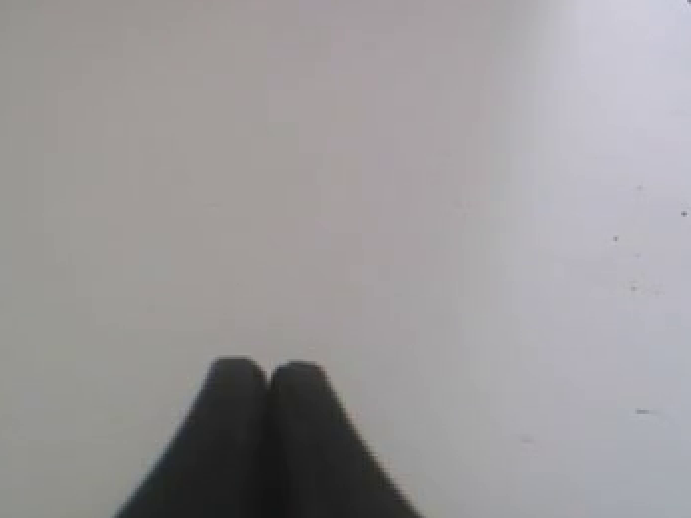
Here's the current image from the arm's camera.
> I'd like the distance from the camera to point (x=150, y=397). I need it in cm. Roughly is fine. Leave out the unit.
31
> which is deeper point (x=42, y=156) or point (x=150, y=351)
point (x=42, y=156)
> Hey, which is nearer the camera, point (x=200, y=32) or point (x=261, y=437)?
point (x=261, y=437)
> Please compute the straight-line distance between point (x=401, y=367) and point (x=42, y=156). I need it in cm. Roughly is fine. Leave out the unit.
18
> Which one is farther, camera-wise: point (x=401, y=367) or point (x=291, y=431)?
point (x=401, y=367)
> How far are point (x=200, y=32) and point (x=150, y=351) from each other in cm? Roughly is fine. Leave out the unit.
22
